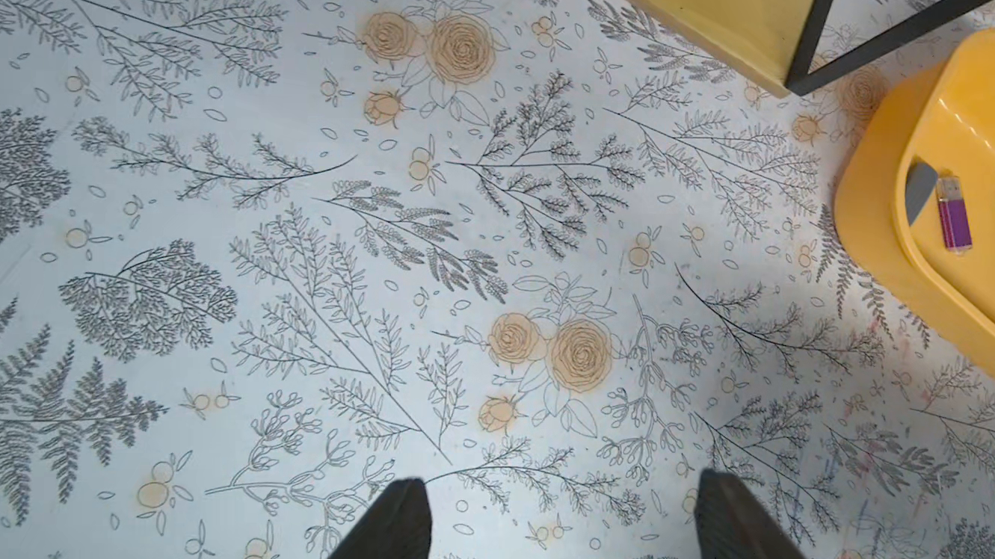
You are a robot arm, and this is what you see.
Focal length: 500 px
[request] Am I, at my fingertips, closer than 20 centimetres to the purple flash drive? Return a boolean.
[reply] False
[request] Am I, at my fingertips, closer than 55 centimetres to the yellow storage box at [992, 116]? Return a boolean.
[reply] True
